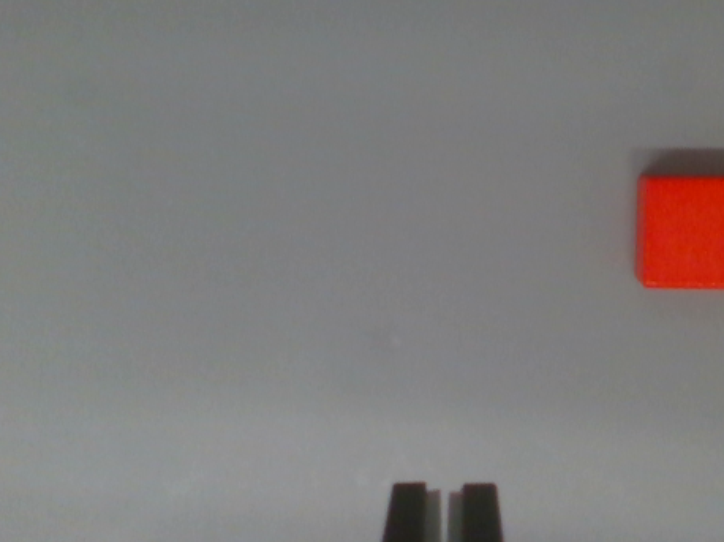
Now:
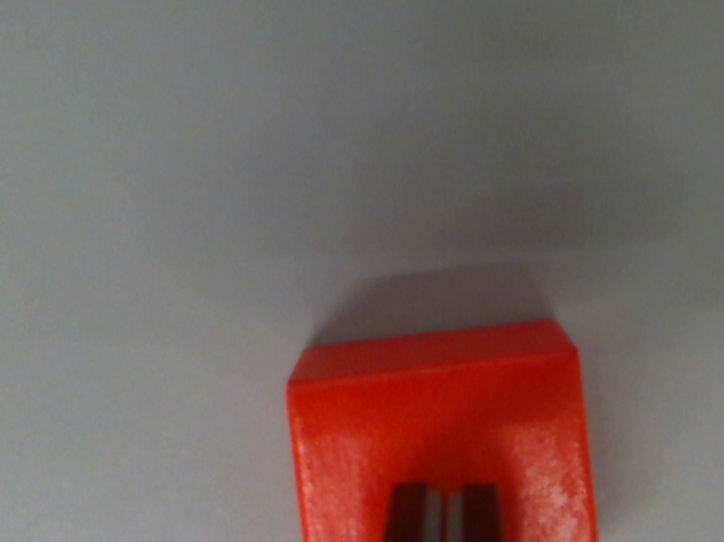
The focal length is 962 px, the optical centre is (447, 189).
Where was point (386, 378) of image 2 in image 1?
[685, 182]
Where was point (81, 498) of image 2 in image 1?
[546, 224]
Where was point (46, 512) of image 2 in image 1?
[532, 228]
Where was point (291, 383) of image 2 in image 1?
[647, 180]
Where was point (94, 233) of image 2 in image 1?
[565, 119]
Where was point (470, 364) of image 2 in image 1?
[718, 180]
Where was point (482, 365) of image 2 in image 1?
[723, 181]
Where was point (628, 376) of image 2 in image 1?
out of view
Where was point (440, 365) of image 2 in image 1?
[706, 180]
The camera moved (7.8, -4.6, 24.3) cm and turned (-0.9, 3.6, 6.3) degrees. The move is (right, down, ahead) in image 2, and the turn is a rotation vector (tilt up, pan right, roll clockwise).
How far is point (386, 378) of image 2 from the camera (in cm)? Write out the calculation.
In image 1: (685, 182)
Lens distortion: small
Without the rotation = (685, 182) rotated by (0.9, -3.6, -6.3) degrees = (619, 145)
Shift in x = 619 - 386 = 233 px
Pixels from centre = 619 - 447 = 172 px
Depth = (focal length * move right - pixels from centre * move ahead) / shift = (962 * 7.8 - 172 * 24.3) / 233 = (7503.6 - 4179.6) / 233 = 3324 / 233 = 14.3 cm
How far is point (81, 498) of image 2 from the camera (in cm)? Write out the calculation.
In image 1: (546, 224)
Lens distortion: small
Without the rotation = (546, 224) rotated by (0.9, -3.6, -6.3) degrees = (488, 201)
Shift in x = 488 - 81 = 407 px
Pixels from centre = 488 - 447 = 41 px
Depth = (focal length * move right - pixels from centre * move ahead) / shift = (962 * 7.8 - 41 * 24.3) / 407 = (7503.6 - 996.3) / 407 = 6507.3 / 407 = 16.0 cm
